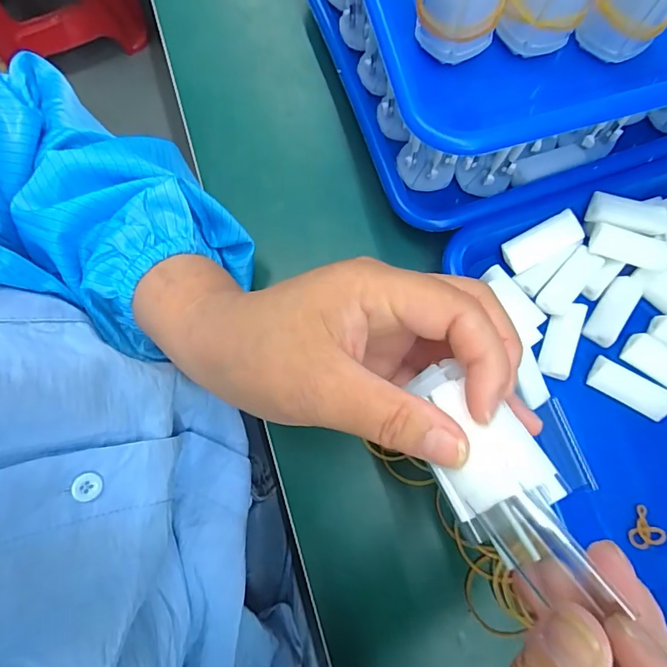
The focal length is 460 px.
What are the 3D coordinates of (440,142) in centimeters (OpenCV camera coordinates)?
(4.9, -8.8, 21.0)

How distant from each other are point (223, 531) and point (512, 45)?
305mm

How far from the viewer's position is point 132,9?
1208mm

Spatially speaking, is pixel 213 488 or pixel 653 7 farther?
pixel 213 488

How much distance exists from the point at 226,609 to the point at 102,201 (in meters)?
0.225

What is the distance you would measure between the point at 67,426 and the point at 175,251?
3.75 inches

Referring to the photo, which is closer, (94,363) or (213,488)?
(94,363)

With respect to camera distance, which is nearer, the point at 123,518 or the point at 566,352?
the point at 123,518

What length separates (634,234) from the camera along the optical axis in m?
0.271

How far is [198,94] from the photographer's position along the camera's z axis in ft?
1.119

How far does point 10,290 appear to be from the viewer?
194 millimetres

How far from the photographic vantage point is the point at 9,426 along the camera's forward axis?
0.170 meters

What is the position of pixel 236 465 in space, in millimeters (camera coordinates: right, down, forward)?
(-59, 81, 277)

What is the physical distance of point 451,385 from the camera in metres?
0.173

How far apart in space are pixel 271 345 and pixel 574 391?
20.3 centimetres

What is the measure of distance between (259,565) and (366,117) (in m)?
0.325

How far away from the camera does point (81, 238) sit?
235 mm

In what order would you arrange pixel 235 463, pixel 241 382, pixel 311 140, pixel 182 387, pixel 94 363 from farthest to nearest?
pixel 311 140
pixel 235 463
pixel 182 387
pixel 94 363
pixel 241 382

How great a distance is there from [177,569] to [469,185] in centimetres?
29.6

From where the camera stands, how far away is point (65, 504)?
0.638 feet

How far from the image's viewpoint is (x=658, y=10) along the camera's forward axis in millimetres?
210

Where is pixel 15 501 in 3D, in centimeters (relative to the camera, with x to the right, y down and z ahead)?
(-12.5, 6.6, 17.9)

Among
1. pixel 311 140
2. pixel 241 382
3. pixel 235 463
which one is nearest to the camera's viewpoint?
pixel 241 382
